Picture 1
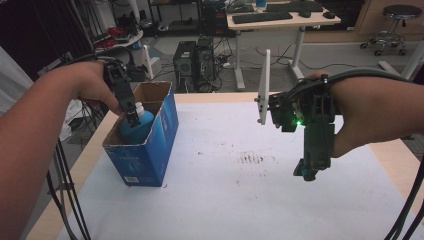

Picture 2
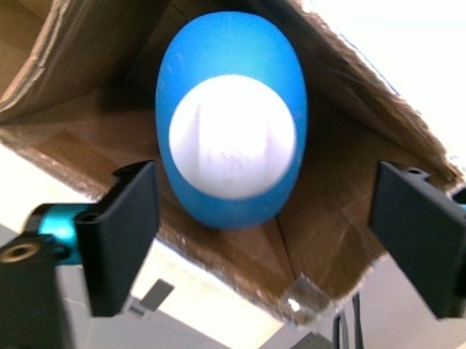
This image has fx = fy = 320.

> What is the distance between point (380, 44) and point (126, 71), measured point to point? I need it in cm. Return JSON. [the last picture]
{"result_cm": 20.4}
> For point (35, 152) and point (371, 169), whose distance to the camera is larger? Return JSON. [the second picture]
{"result": "point (371, 169)"}
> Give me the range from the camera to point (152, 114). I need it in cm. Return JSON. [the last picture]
{"result_cm": 23.0}
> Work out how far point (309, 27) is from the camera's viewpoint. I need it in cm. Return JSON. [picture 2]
{"result_cm": 10.3}
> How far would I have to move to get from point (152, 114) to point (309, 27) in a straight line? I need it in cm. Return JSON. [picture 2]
{"result_cm": 15.3}
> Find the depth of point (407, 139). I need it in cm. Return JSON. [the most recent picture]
{"result_cm": 13.2}
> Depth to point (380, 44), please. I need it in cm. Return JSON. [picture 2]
{"result_cm": 25.4}
